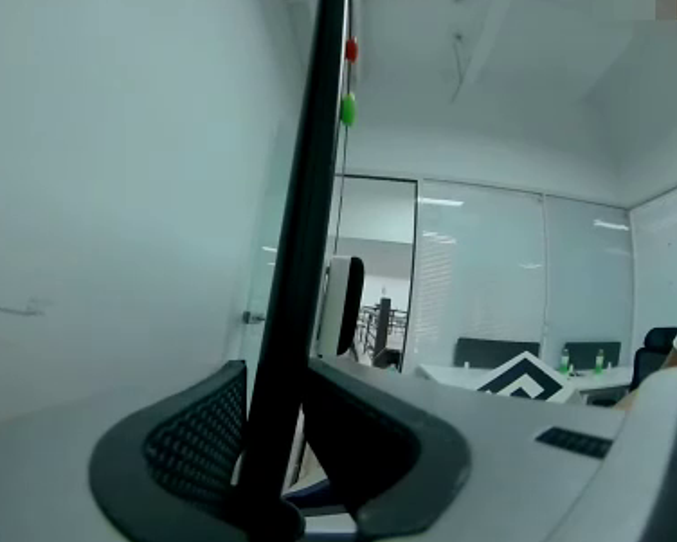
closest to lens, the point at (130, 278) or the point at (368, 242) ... the point at (130, 278)
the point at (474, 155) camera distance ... 87.6 in
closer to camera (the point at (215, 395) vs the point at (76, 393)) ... the point at (215, 395)
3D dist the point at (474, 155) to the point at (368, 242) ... 47.3 in
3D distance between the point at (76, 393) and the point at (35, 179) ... 19.1 in
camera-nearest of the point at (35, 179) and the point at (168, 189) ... the point at (35, 179)
